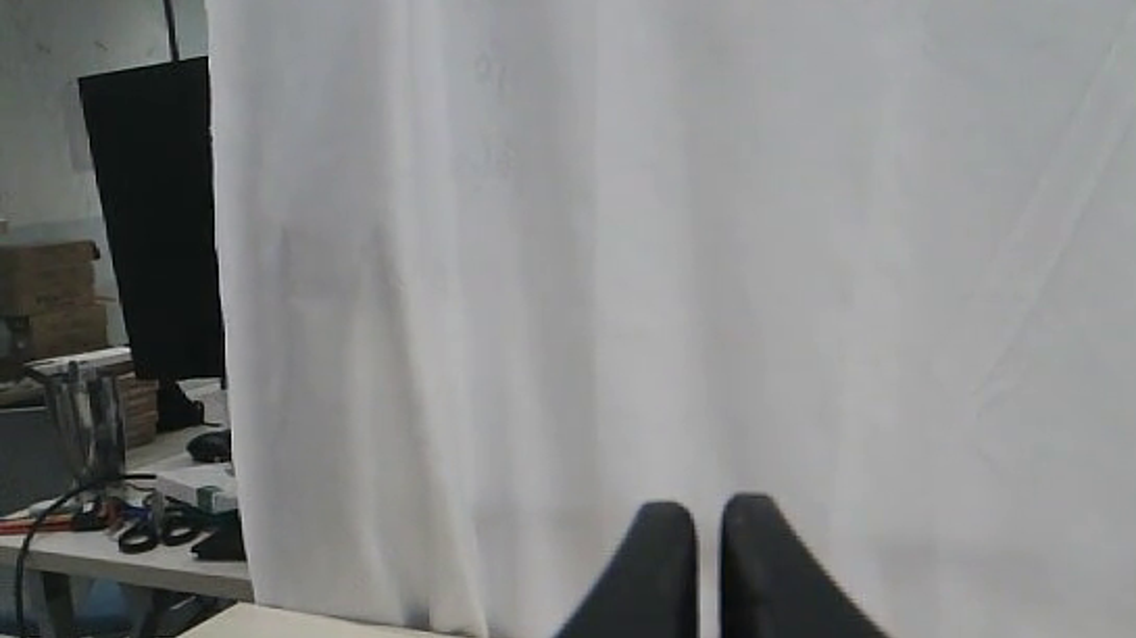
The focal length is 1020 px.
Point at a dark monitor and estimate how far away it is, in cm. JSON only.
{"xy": [153, 211], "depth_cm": 138.6}
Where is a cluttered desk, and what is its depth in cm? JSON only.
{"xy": [146, 511], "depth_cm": 128.4}
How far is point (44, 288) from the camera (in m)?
3.67
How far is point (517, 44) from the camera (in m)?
0.84
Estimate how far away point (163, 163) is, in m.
1.38
